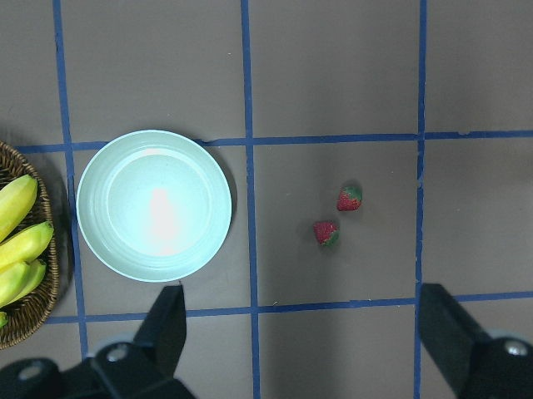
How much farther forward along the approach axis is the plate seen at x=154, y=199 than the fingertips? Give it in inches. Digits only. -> 13.9
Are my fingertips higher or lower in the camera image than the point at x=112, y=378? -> higher
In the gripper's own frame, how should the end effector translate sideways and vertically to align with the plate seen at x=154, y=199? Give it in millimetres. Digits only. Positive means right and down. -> [-177, 37]
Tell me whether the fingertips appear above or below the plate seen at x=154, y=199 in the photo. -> below
